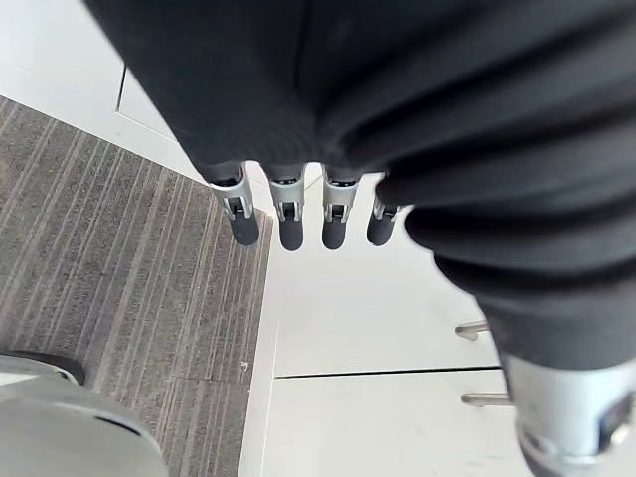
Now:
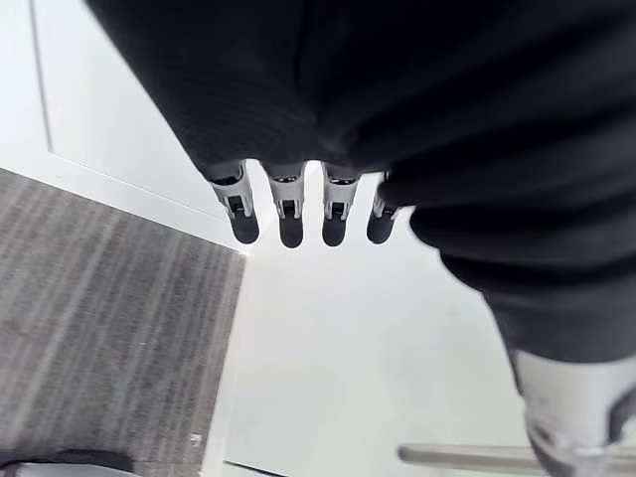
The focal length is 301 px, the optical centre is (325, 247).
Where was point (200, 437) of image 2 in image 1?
[247, 364]
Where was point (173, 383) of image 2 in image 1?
[224, 321]
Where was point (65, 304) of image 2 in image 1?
[133, 251]
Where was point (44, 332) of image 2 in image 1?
[120, 274]
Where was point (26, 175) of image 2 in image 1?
[84, 129]
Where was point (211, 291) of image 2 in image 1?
[247, 247]
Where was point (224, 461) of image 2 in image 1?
[275, 377]
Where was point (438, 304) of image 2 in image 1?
hidden
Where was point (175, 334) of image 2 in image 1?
[222, 281]
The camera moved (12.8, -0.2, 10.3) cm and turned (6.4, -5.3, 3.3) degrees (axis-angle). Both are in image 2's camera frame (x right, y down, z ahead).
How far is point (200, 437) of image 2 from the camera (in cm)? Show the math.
In image 1: (247, 364)
Lens distortion: small
Corrected for the turn = (247, 364) rotated by (-6.4, 5.3, -3.3) degrees = (281, 406)
Disparity in x = 281 - 200 = 81 px
Pixels from centre = 281 - 325 = -44 px
Depth = (focal length * move right - pixels from centre * move ahead) / disparity = (301 * 12.8 - (-44) * 10.3) / 81 = (3852.8 - (-453.2)) / 81 = 4306 / 81 = 53.2 cm
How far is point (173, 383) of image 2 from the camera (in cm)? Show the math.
In image 1: (224, 321)
Lens distortion: small
Corrected for the turn = (224, 321) rotated by (-6.4, 5.3, -3.3) degrees = (257, 360)
Disparity in x = 257 - 173 = 84 px
Pixels from centre = 257 - 325 = -68 px
Depth = (focal length * move right - pixels from centre * move ahead) / disparity = (301 * 12.8 - (-68) * 10.3) / 84 = (3852.8 - (-700.4)) / 84 = 4553.2 / 84 = 54.2 cm
